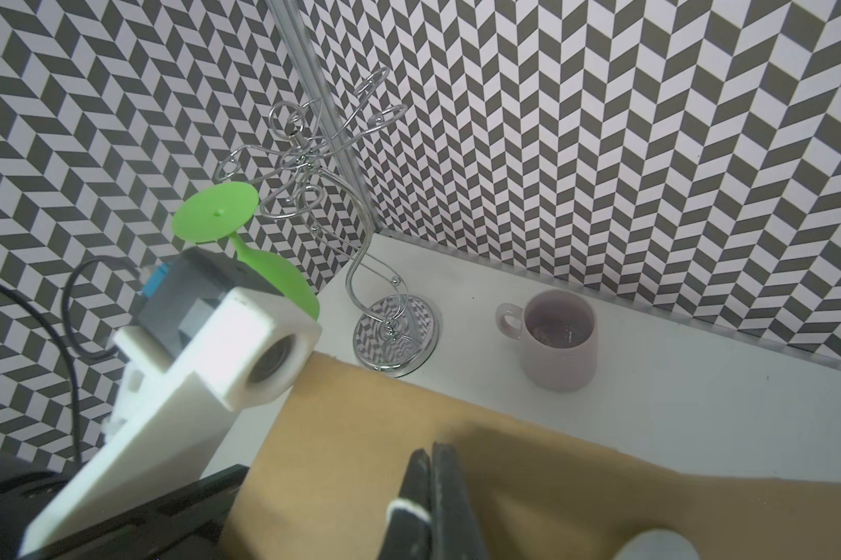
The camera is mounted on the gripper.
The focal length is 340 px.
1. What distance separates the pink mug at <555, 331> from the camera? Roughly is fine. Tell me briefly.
Along the camera's viewing axis, the pink mug at <555, 331> is 19 in out.
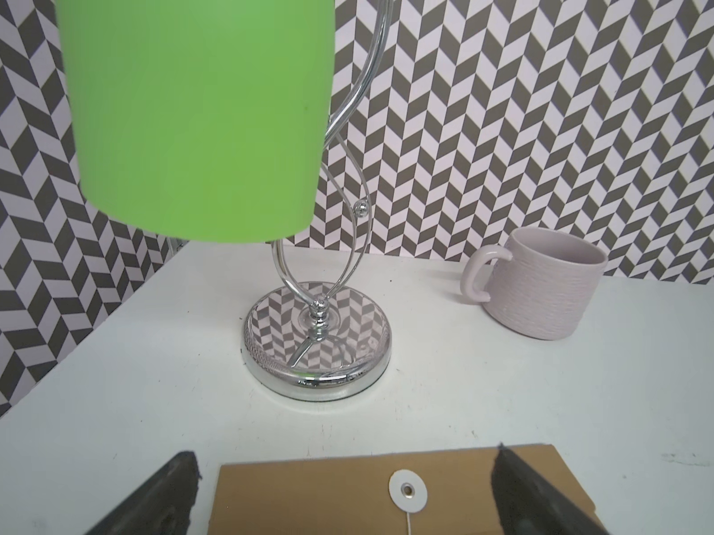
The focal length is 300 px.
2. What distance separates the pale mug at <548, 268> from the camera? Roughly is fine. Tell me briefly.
Along the camera's viewing axis, the pale mug at <548, 268> is 12 in out.
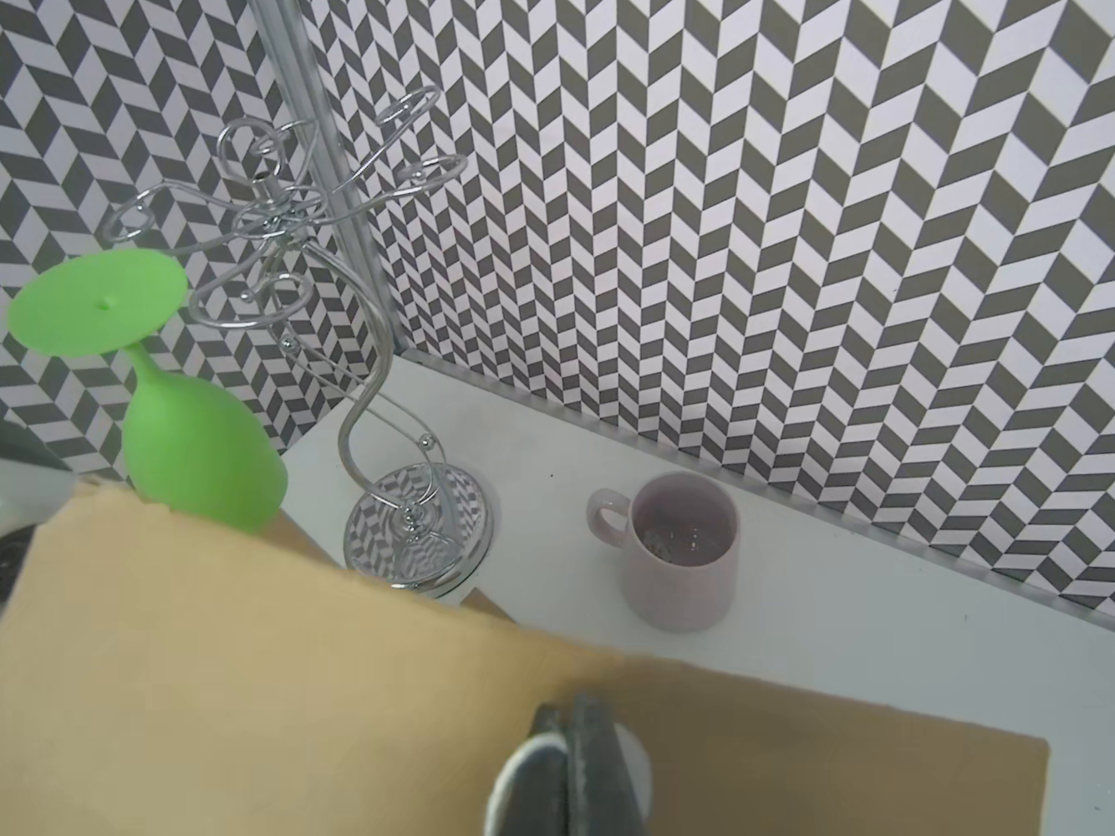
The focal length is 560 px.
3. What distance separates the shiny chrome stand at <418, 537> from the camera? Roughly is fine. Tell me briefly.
Along the camera's viewing axis, the shiny chrome stand at <418, 537> is 22 in out.
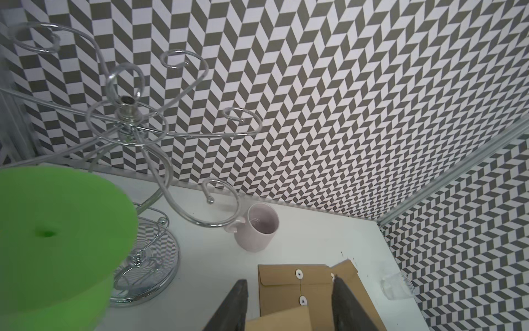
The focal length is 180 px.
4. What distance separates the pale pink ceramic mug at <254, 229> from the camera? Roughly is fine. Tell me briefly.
Along the camera's viewing axis, the pale pink ceramic mug at <254, 229> is 18 in out.
